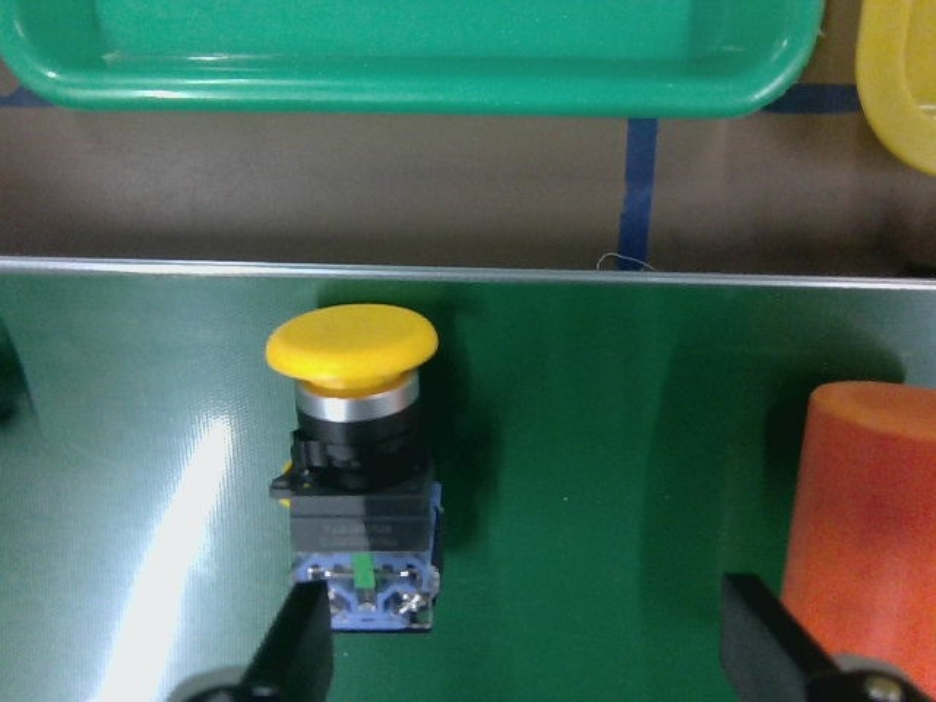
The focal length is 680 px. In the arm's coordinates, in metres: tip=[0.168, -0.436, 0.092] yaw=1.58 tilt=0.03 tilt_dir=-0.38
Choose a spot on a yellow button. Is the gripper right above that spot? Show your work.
Yellow button: at (348, 350)
Where the gripper would land: (515, 546)
Error right in the image ≈ -0.037 m
Error up in the image ≈ 0.059 m
Image right, in the arm's axes = (cos(yaw), sin(yaw)) = (cos(1.58), sin(1.58)) = (-0.009, 1.000)
Image up, in the arm's axes = (-sin(yaw), cos(yaw)) = (-1.000, -0.009)
Move = error right × image right + error up × image up = -0.037 × (-0.009, 1.000) + 0.059 × (-1.000, -0.009) = (-0.059, -0.038) m
New position = tip + move = (0.168, -0.436) + (-0.059, -0.038) = (0.109, -0.474) m
Distance to move = √((-0.059)² + (-0.038)²) = 0.070 m
Lined up (within 0.02 m)? 0.070 ≥ 0.02, so no
